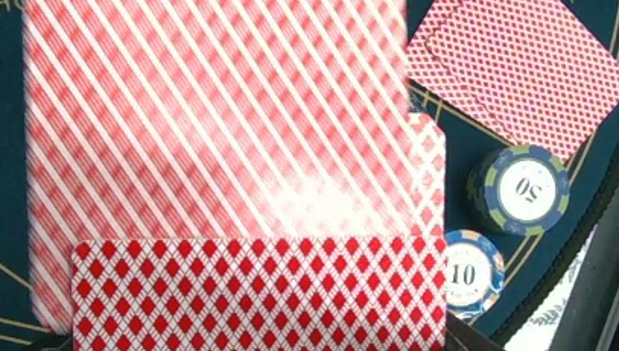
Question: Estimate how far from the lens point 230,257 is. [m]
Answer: 0.106 m

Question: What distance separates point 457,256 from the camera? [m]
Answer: 0.290 m

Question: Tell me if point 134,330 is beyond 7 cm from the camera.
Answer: yes

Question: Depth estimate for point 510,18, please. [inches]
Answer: 12.4 in

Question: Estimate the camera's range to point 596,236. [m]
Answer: 0.332 m

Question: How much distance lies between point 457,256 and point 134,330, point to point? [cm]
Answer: 20.9 cm

